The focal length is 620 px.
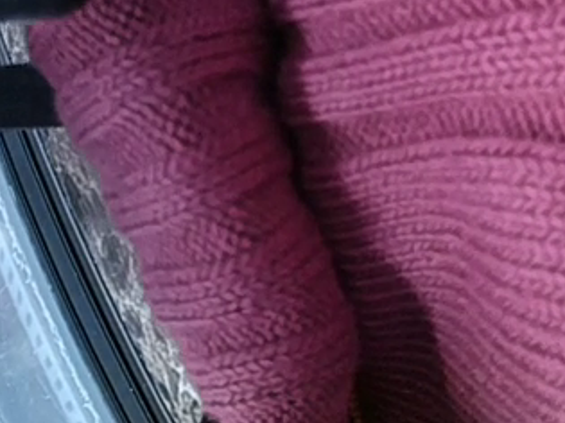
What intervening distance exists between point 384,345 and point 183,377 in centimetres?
9.1

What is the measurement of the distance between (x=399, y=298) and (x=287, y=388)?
1.6 cm

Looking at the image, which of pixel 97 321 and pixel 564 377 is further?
pixel 97 321

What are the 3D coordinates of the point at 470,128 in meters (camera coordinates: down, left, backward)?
(-0.008, -0.017, -0.054)

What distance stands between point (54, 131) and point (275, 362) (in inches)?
5.20

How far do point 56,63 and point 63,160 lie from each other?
0.382 ft

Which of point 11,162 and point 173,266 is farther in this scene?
point 11,162

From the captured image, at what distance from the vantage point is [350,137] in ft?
0.21

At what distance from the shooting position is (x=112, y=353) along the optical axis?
192mm

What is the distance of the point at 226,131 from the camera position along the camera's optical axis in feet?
0.20

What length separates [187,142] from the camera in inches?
2.35

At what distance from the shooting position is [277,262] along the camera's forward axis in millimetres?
62

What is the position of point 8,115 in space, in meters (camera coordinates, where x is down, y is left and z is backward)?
(-0.014, 0.041, -0.084)

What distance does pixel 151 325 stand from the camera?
157mm

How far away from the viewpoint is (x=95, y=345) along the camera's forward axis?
0.669ft

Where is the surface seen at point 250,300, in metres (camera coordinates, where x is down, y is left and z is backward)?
(0.009, 0.003, -0.062)

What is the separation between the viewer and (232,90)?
6.2cm

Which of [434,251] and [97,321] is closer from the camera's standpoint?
[434,251]

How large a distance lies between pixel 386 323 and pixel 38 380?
0.28 metres

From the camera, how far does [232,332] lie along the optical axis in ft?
0.21

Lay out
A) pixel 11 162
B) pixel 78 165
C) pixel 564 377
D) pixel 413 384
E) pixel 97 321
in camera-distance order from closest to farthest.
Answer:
pixel 564 377
pixel 413 384
pixel 78 165
pixel 97 321
pixel 11 162

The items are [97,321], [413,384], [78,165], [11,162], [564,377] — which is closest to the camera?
[564,377]
